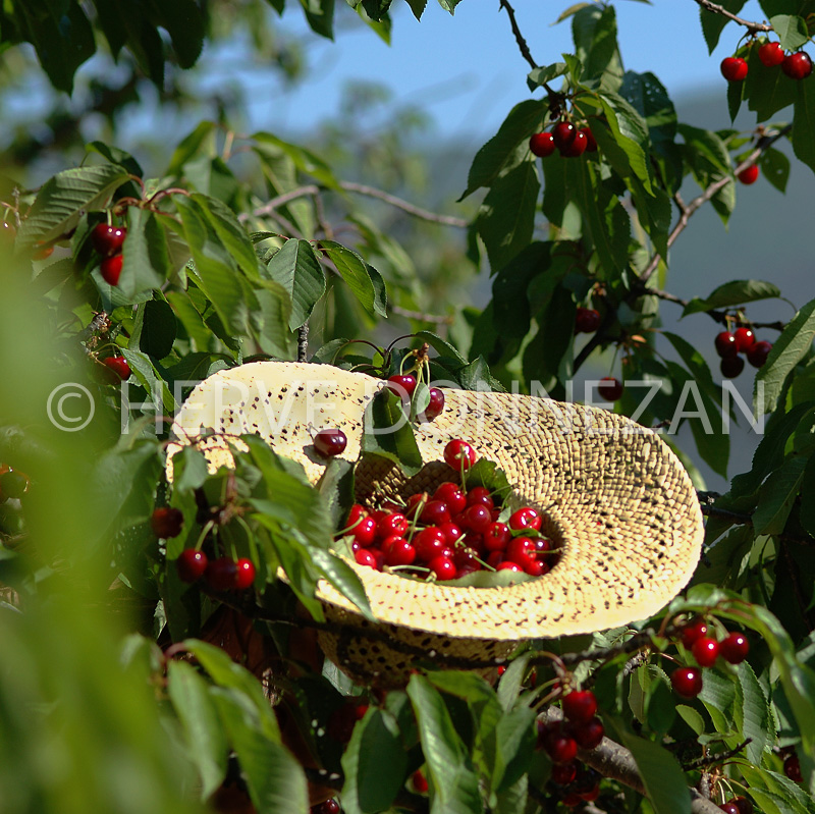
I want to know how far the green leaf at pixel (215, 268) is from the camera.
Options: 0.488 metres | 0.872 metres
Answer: 0.872 metres
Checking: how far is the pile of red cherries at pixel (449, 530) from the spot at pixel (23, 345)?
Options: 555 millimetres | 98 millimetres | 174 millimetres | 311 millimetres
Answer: 555 millimetres
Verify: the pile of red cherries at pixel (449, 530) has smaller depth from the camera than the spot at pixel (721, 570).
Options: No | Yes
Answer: Yes
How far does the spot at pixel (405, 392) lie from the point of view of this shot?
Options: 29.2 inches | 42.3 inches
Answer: 42.3 inches
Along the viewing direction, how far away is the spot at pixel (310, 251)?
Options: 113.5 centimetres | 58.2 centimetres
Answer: 113.5 centimetres
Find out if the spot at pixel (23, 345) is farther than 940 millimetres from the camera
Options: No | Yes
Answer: No
